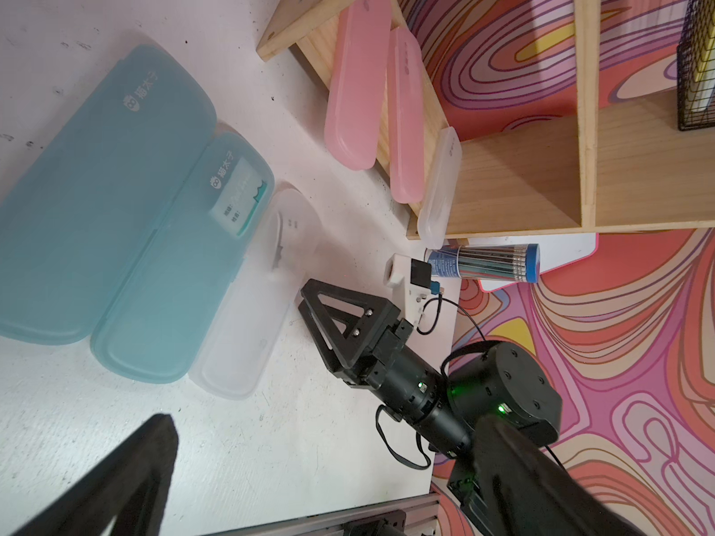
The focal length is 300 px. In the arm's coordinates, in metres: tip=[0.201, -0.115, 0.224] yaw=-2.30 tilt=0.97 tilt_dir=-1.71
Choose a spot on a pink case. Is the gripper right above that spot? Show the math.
Pink case: pixel (356, 90)
Where the gripper would land: (129, 338)
Error right in the image ≈ 0.190 m
Error up in the image ≈ 0.227 m
Image right, in the arm's axes = (cos(yaw), sin(yaw)) = (cos(-2.30), sin(-2.30)) = (-0.666, -0.746)
Image up, in the arm's axes = (-sin(yaw), cos(yaw)) = (0.746, -0.666)
Move = error right * image right + error up * image up = 0.190 * (-0.666, -0.746) + 0.227 * (0.746, -0.666) = (0.043, -0.293) m
Target = tip + move = (0.201, -0.115) + (0.043, -0.293) = (0.244, -0.408) m
Length of the move = sqrt(0.043^2 + (-0.293)^2) = 0.296 m
Lined up (within 0.02 m)? 0.296 >= 0.02, so no
